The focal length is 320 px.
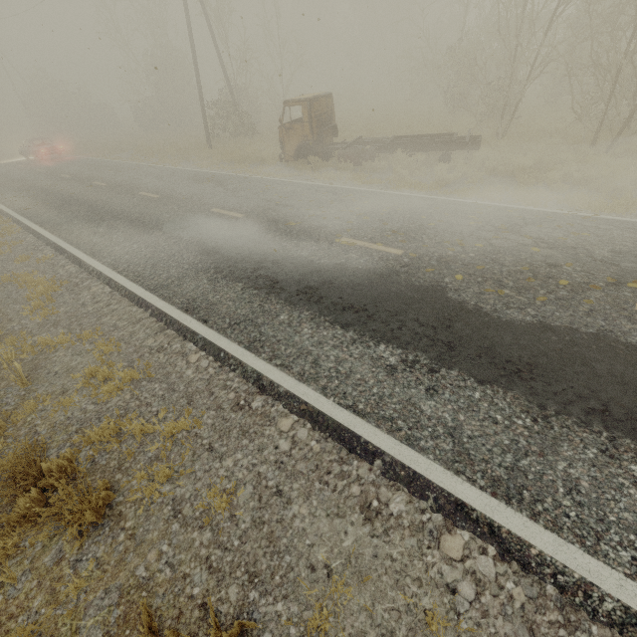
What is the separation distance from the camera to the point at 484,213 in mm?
7523

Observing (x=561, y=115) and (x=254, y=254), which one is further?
(x=561, y=115)

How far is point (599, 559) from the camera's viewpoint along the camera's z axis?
2391 millimetres

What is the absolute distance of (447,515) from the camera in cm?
283

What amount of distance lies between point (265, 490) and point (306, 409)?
0.96 metres

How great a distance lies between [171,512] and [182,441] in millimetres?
732

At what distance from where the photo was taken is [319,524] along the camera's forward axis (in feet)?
9.64

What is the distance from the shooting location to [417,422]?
344 centimetres

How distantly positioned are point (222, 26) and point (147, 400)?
26.6 m

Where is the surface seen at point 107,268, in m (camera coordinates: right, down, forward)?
(-5.02, -1.20, 7.59)

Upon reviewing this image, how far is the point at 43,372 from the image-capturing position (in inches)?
200

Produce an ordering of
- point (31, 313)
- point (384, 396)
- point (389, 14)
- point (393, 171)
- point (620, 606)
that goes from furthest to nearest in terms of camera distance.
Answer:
point (389, 14) → point (393, 171) → point (31, 313) → point (384, 396) → point (620, 606)

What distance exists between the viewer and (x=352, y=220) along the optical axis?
7926 mm

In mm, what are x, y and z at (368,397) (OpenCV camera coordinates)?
(595, 936, 3770)

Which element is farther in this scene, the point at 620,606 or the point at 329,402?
the point at 329,402

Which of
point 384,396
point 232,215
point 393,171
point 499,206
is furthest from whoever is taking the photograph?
point 393,171

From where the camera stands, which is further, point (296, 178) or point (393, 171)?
point (296, 178)

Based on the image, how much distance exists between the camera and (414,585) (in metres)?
2.52

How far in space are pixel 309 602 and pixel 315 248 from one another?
5778mm

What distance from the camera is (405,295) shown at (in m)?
5.17

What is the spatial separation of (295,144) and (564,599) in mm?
14676

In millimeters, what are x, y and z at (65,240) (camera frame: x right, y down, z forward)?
(-7574, -2336, 9523)

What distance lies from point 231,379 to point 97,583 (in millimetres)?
2332
